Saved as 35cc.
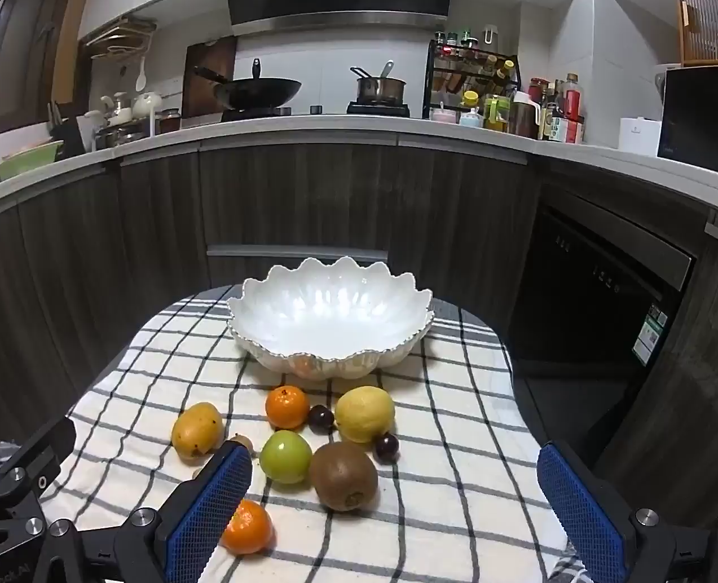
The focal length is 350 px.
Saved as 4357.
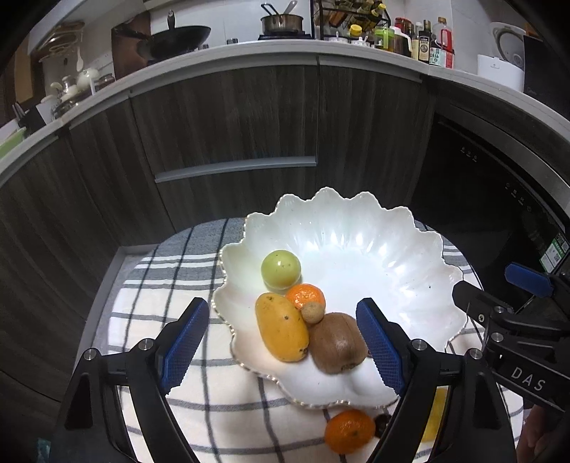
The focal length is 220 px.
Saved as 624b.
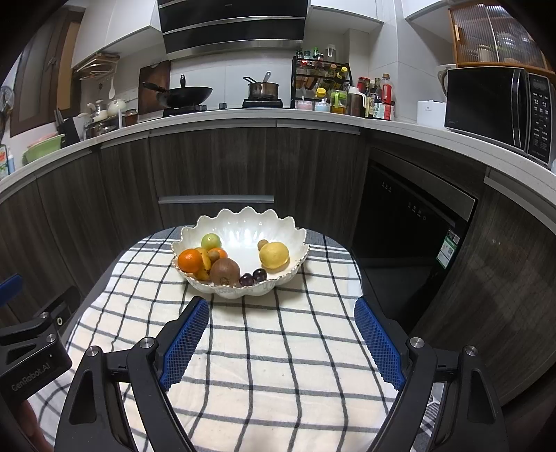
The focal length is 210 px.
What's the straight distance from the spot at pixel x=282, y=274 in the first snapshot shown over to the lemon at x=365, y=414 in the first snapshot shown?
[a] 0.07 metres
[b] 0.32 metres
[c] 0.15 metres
[b]
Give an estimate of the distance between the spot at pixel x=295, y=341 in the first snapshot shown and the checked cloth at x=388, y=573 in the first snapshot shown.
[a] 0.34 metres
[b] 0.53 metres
[a]
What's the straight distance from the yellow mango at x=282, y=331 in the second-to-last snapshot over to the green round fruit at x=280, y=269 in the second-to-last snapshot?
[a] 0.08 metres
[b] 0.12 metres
[a]
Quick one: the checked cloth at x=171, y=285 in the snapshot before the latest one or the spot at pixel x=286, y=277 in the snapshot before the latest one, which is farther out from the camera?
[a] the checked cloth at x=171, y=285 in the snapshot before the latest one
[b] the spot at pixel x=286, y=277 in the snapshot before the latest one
[a]
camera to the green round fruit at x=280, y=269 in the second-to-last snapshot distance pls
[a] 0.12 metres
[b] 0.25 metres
[b]
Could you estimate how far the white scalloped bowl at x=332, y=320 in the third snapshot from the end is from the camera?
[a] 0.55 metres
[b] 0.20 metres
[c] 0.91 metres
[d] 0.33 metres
[a]
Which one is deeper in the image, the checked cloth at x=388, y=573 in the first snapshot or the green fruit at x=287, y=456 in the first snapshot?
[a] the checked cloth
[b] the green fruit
[b]
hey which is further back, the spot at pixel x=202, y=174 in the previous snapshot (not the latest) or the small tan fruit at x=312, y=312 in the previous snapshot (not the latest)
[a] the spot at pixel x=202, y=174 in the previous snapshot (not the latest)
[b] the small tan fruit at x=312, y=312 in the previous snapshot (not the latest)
[a]
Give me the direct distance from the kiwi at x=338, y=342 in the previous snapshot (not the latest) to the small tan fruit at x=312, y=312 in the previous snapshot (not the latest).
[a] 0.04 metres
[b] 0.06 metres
[a]
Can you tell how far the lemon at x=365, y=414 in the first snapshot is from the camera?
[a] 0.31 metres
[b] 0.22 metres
[a]
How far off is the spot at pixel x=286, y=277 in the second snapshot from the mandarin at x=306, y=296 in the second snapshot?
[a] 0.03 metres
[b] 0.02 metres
[a]
